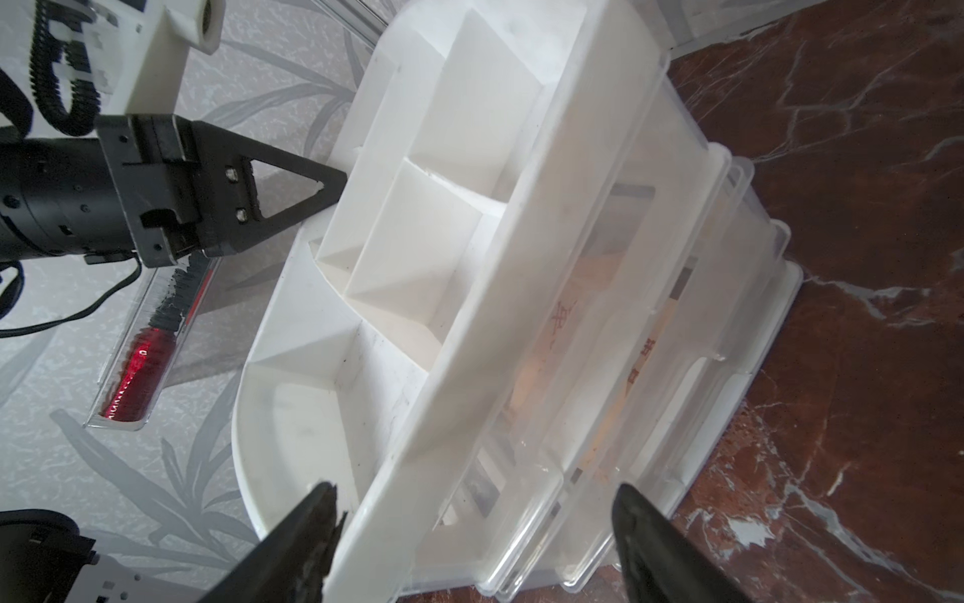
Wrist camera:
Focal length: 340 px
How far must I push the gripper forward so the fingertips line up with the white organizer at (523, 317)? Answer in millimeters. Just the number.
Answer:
42
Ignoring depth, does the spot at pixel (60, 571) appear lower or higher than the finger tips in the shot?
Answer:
lower
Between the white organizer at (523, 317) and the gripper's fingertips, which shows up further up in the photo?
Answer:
the white organizer at (523, 317)
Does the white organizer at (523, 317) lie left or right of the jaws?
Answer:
right
